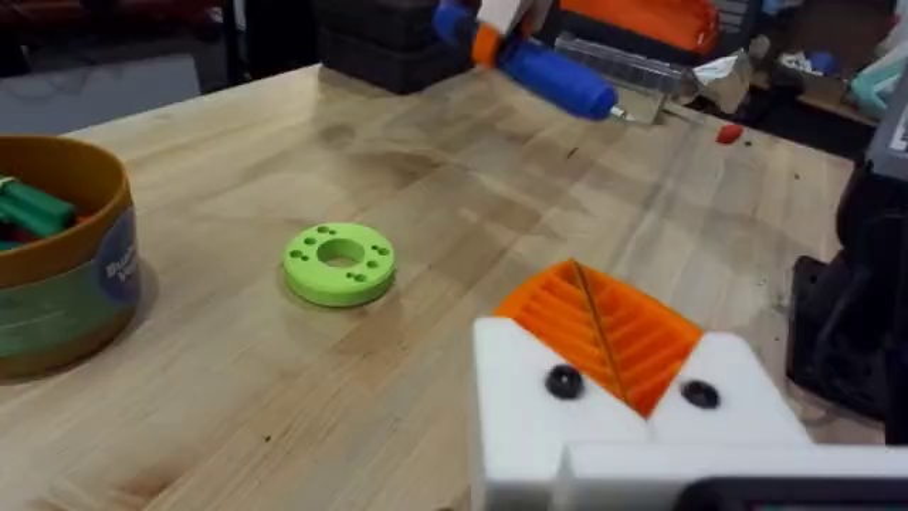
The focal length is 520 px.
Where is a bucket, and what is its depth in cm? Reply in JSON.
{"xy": [71, 271], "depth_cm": 28.3}
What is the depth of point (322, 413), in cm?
32.2
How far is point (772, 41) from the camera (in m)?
1.446
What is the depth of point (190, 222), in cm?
45.4
